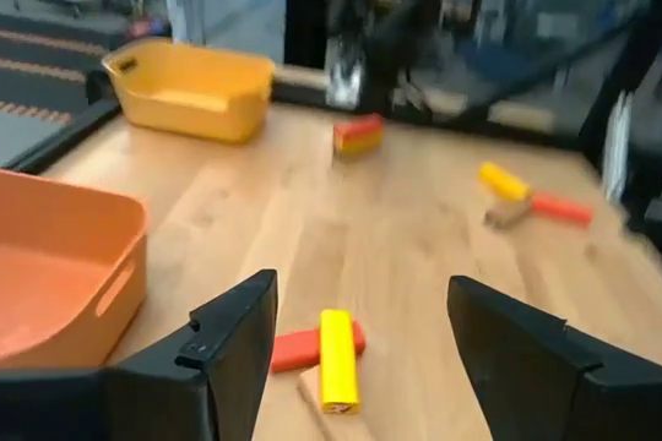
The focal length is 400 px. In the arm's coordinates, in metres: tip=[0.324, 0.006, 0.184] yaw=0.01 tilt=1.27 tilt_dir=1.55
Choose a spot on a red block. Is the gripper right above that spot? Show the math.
Red block: at (297, 347)
Spot straight below the gripper: below the picture
Error right in the picture ~ -0.022 m
Error up in the picture ~ 0.107 m
Picture right, in the arm's axes = (cos(yaw), sin(yaw)) = (cos(0.01), sin(0.01)) = (1.000, 0.010)
Picture up, in the arm's axes = (-sin(yaw), cos(yaw)) = (-0.010, 1.000)
Move = error right * picture right + error up * picture up = -0.022 * (1.000, 0.010) + 0.107 * (-0.010, 1.000) = (-0.023, 0.107) m
Goal = tip + move = (0.324, 0.006) + (-0.023, 0.107) = (0.301, 0.113) m
Distance to move = sqrt((-0.023)**2 + 0.107**2) = 0.109 m
Lined up (within 0.02 m)? 0.109 >= 0.02, so no
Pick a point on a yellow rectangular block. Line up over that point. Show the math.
Yellow rectangular block: at (337, 344)
Spot straight below the gripper: below the picture
Error right in the picture ~ 0.007 m
Error up in the picture ~ 0.100 m
Picture right, in the arm's axes = (cos(yaw), sin(yaw)) = (cos(0.01), sin(0.01)) = (1.000, 0.010)
Picture up, in the arm's axes = (-sin(yaw), cos(yaw)) = (-0.010, 1.000)
Move = error right * picture right + error up * picture up = 0.007 * (1.000, 0.010) + 0.100 * (-0.010, 1.000) = (0.006, 0.100) m
Goal = tip + move = (0.324, 0.006) + (0.006, 0.100) = (0.330, 0.106) m
Distance to move = sqrt(0.006**2 + 0.100**2) = 0.100 m
Lined up already (within 0.02 m)? 0.100 >= 0.02, so no
